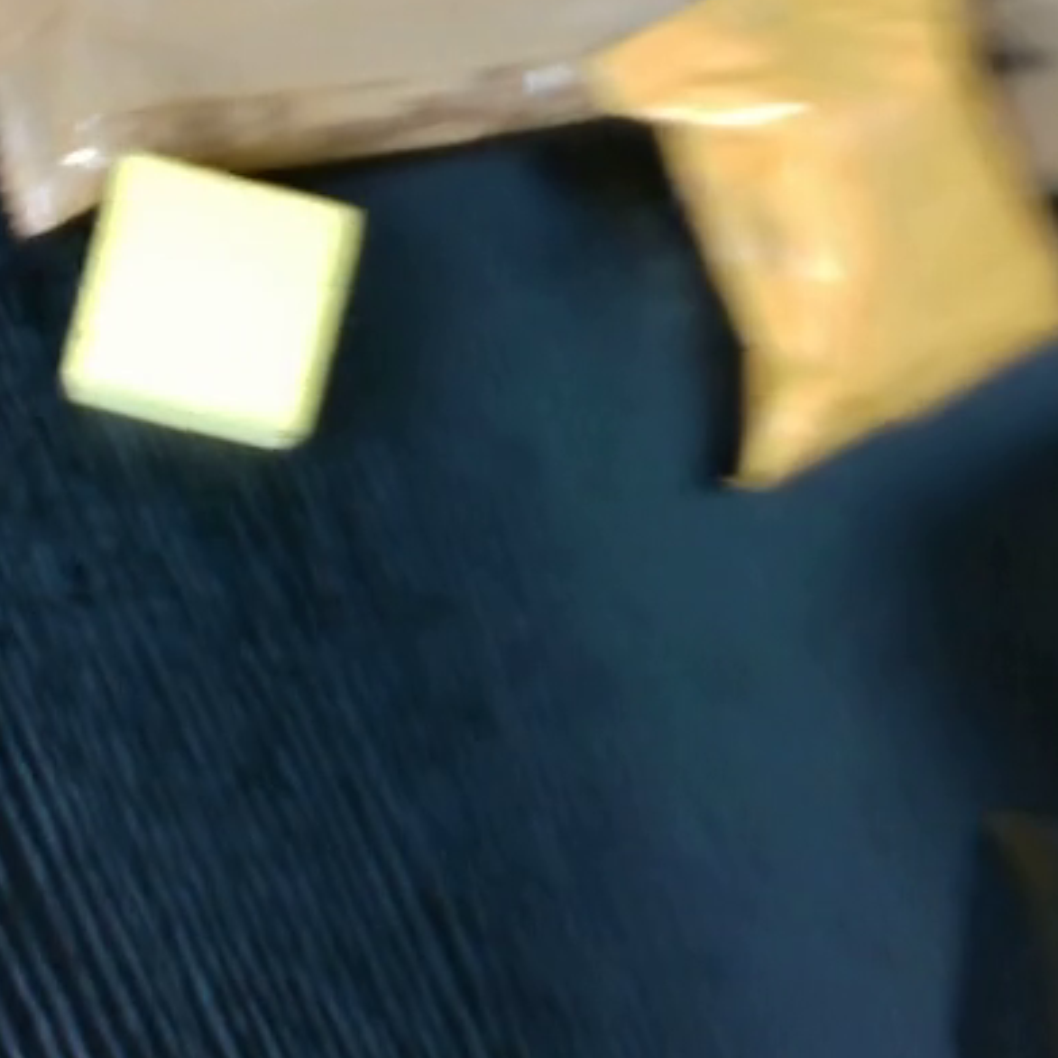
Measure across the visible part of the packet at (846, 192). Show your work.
Actual size ≈ 6.1 cm
Edges: (698, 243), (1016, 135)
Apparent size = √((1016 − 698)² + (243 − 135)²) = 336 px
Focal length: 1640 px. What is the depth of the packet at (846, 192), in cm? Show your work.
Depth = focal length × actual size / apparent size = 1640 × 6.1 / 336 = 29.8 cm
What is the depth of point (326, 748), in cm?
27.9
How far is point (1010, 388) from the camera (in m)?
0.310
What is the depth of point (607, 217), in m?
0.294
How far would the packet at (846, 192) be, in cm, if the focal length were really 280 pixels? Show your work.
Depth = focal length × actual size / apparent size = 280 × 6.1 / 336 = 5.1 cm
